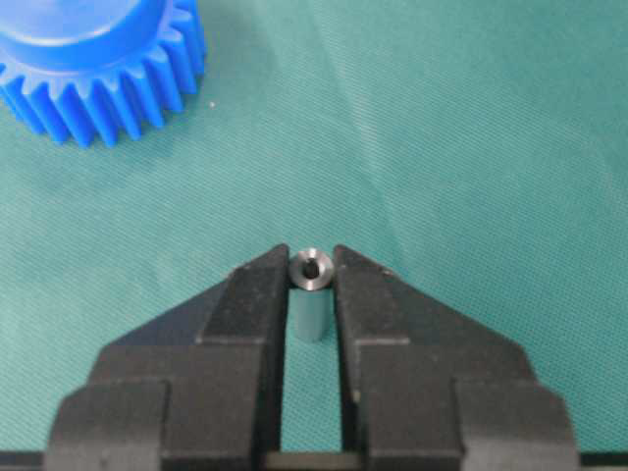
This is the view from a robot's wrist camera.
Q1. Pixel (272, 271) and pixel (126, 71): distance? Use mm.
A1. 111

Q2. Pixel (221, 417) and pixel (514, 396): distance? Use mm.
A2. 37

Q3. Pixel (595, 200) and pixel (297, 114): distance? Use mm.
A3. 112

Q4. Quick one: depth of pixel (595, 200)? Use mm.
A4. 226

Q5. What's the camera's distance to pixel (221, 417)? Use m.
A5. 0.078

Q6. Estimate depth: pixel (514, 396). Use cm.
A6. 8.1

